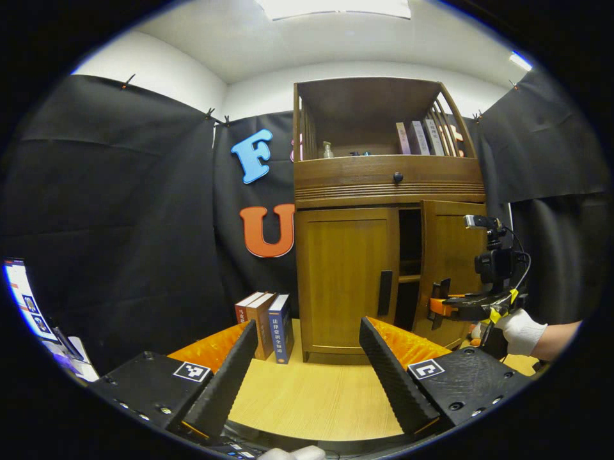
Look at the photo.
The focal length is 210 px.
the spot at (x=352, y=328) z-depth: 506 mm
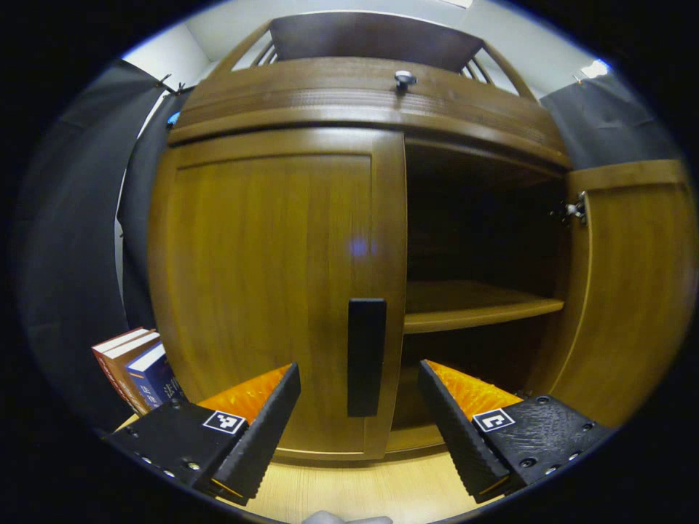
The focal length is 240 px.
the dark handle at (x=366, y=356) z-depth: 194 mm
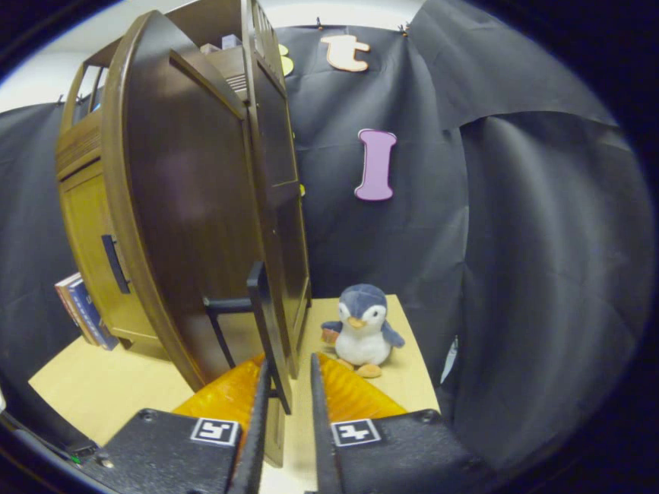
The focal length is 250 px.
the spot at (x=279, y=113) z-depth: 432 mm
